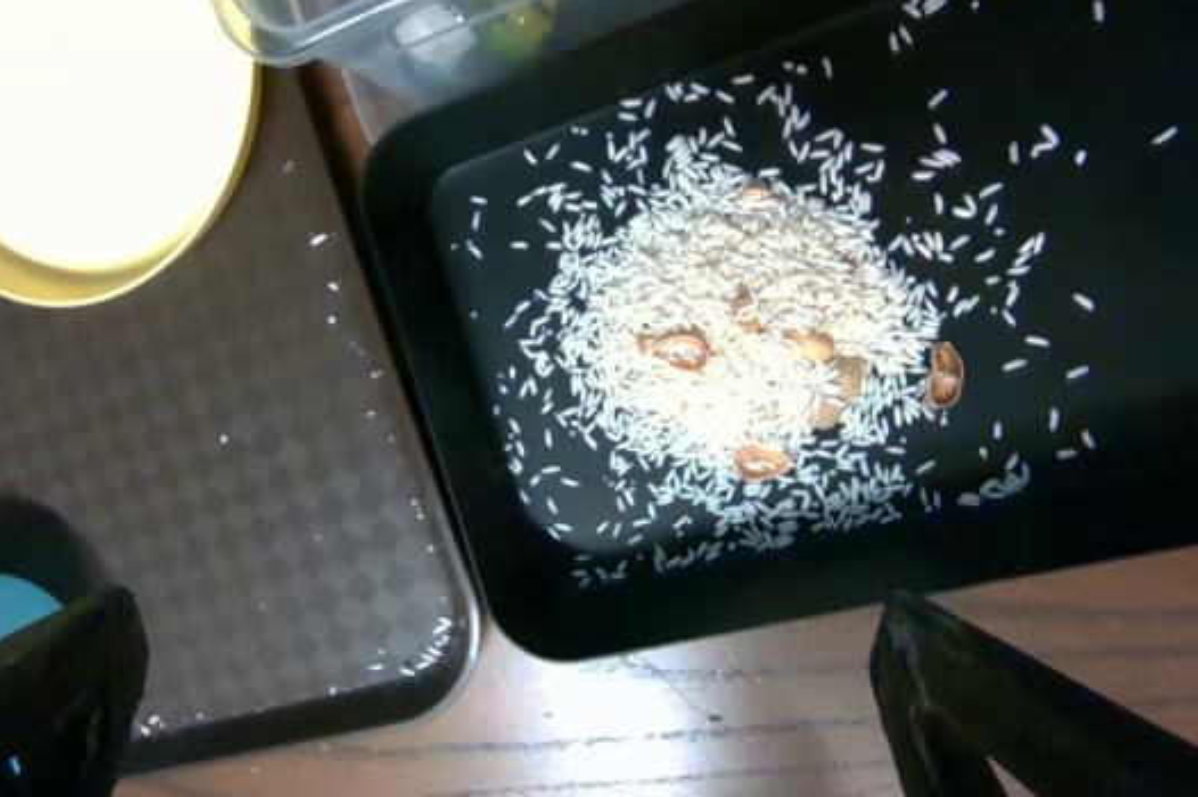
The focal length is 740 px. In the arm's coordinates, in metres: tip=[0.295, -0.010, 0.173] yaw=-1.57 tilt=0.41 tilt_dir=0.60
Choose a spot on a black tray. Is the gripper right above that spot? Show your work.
Black tray: pixel (1121, 78)
Spot straight below the gripper: (620, 439)
Offset right in the picture ≈ 0.147 m
Offset up in the picture ≈ 0.117 m
Picture right, in the arm's axes = (cos(yaw), sin(yaw)) = (cos(-1.57), sin(-1.57)) = (0.001, -1.000)
Picture up, in the arm's axes = (-sin(yaw), cos(yaw)) = (1.000, 0.001)
Move = offset right × picture right + offset up × picture up = 0.147 × (0.001, -1.000) + 0.117 × (1.000, 0.001) = (0.117, -0.147) m
New position = tip + move = (0.295, -0.010) + (0.117, -0.147) = (0.412, -0.157) m
Distance to move = √(0.117² + (-0.147)²) = 0.188 m
Lined up (within 0.02 m)? 0.188 ≥ 0.02, so no
